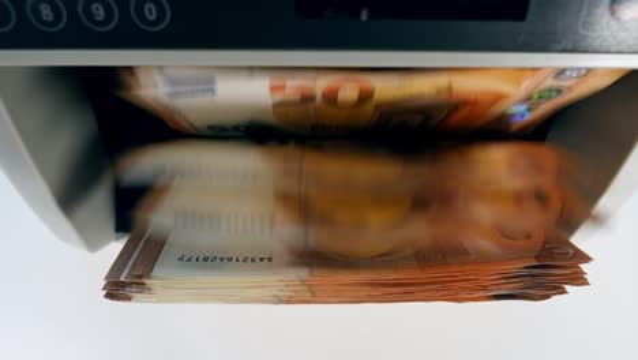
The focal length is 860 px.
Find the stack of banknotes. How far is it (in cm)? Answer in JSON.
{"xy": [349, 221], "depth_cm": 26.0}
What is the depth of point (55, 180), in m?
0.238
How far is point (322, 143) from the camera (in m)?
0.280
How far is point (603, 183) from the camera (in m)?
0.250
